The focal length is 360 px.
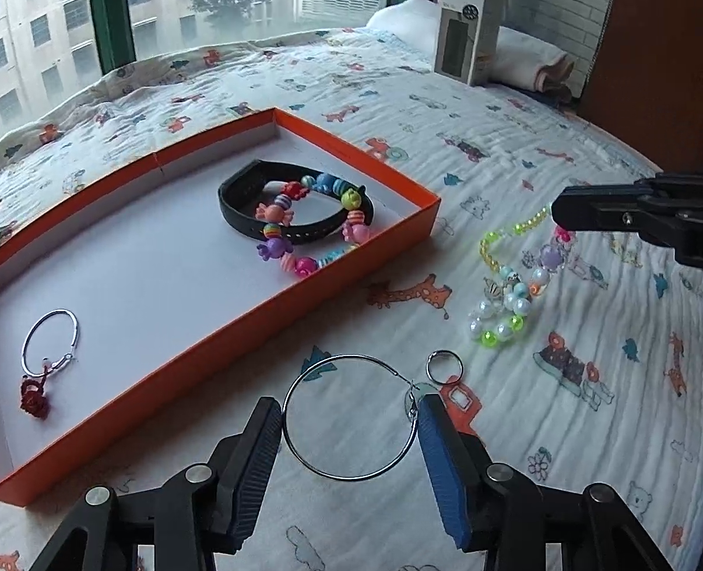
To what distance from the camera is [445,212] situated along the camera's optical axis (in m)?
0.250

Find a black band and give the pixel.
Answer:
(239, 206)

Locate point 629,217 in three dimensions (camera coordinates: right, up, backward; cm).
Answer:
(11.8, 3.1, -11.7)

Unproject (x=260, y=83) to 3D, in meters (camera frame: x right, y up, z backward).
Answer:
(-0.120, 0.273, -0.417)

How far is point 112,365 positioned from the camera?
0.156 meters

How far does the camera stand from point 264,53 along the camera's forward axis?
0.485 m

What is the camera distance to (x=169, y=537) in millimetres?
51

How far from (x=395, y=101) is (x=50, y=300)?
15.92 inches

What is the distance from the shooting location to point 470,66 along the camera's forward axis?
0.445 meters

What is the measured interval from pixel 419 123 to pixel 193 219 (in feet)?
0.822

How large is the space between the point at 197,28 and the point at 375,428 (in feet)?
2.065

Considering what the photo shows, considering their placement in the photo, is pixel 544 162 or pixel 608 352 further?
pixel 544 162

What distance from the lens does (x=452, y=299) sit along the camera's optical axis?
19.7 centimetres

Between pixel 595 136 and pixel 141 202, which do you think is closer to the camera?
pixel 141 202

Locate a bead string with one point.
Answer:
(516, 279)

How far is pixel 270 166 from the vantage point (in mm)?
242

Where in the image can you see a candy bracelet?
(318, 250)

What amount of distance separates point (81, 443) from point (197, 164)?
235 millimetres

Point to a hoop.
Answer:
(350,419)

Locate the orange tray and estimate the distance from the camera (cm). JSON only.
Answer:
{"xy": [210, 314], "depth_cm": 18.1}

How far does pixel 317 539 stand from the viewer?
0.114 meters

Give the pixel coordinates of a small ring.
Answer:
[445,367]

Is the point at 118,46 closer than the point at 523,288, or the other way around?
the point at 523,288
